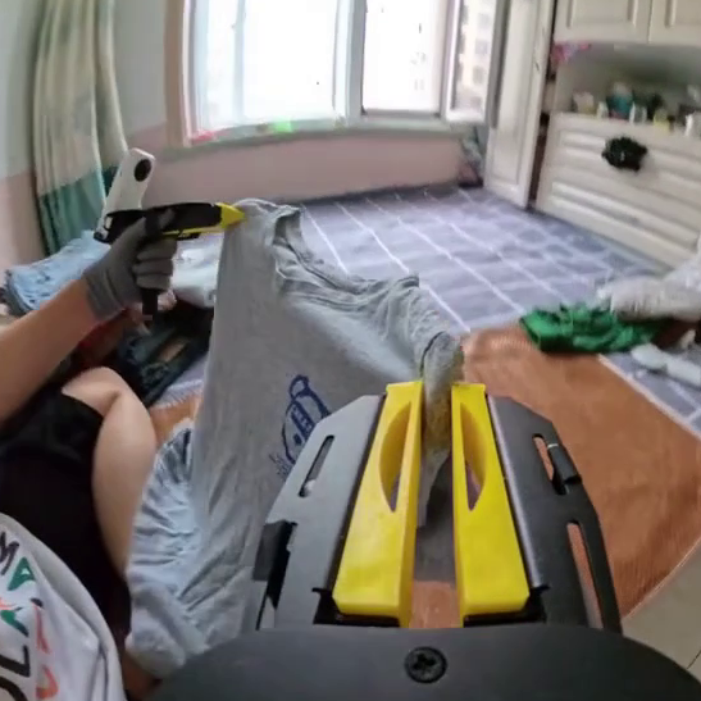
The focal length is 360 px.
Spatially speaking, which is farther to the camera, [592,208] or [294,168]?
[294,168]

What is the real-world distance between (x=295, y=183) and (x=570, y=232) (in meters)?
1.88

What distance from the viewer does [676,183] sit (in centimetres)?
105.3

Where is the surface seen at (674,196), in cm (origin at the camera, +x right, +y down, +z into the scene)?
(137.8, -76.1, 107.7)

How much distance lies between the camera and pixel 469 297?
4.121 ft

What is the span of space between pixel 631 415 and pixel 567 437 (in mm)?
216

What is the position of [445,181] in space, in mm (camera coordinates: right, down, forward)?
(677, -1346, 2598)

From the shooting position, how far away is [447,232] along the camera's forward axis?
184.4 cm

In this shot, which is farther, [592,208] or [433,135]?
[433,135]

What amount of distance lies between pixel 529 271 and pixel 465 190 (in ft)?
4.64

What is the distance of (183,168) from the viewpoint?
225.9 cm

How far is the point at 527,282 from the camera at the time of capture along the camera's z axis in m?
1.32

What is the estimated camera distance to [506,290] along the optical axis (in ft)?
4.21

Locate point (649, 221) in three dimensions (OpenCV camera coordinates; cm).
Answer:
(136.6, -68.0, 124.8)

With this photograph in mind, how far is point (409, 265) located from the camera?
1533mm

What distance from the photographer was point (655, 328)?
90.1 centimetres

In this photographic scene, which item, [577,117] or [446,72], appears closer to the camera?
[577,117]

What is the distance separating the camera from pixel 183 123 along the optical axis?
6.898ft

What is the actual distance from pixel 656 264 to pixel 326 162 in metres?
2.19

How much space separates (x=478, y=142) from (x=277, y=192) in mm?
1520

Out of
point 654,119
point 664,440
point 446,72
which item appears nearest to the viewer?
point 664,440

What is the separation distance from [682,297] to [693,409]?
18.66 inches

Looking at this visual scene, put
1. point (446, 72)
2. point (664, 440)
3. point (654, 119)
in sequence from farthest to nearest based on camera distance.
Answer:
point (446, 72)
point (654, 119)
point (664, 440)
